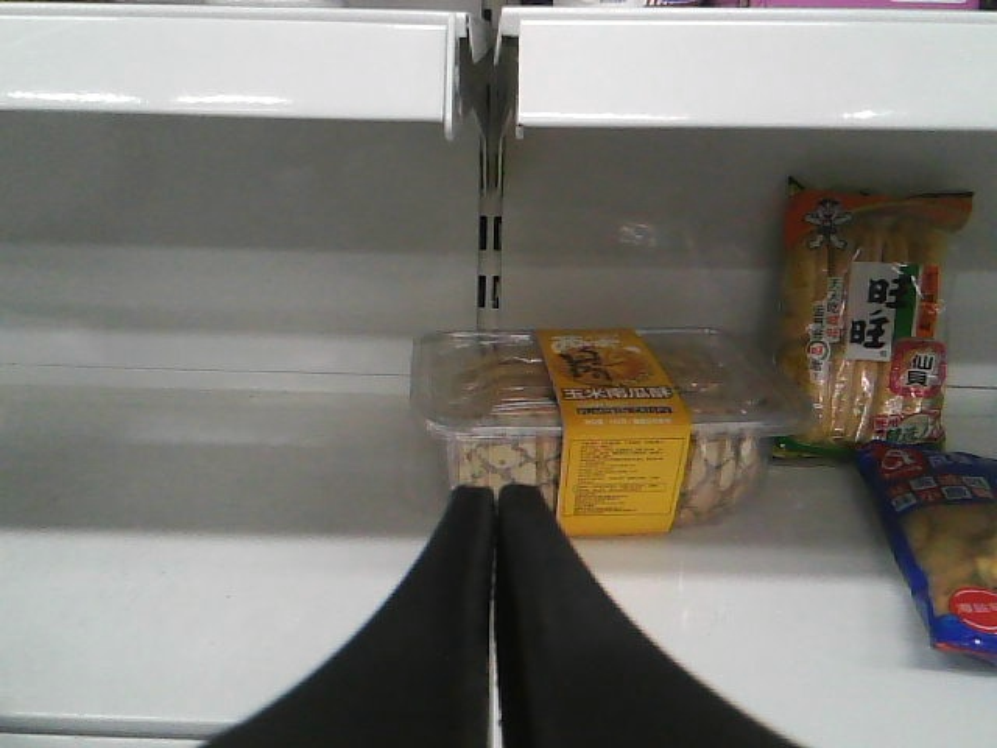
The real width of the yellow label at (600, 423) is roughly 2.9 in.
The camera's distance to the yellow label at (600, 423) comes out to 17.1 in.
